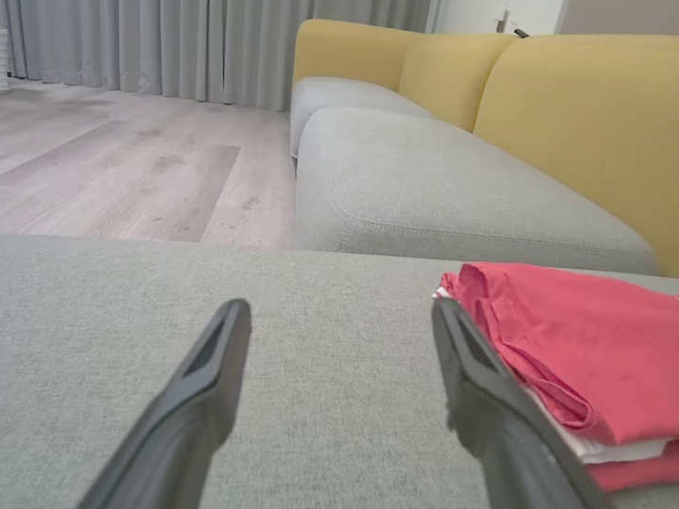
Operator: If I'm looking through this camera, how far away is the floor at (67, 162)? Measure in feet. A rough figure will do.
Robot: About 6 feet.
Operator: how far behind the surface at (282, 272), depth-wise, is the surface at (473, 229)? Measure in feet. A rough figure will do.
Robot: About 1 foot.
Operator: Is the backrest at (674, 134) more in the foreground than the surface at (224, 67)? Answer yes or no.
Robot: Yes.
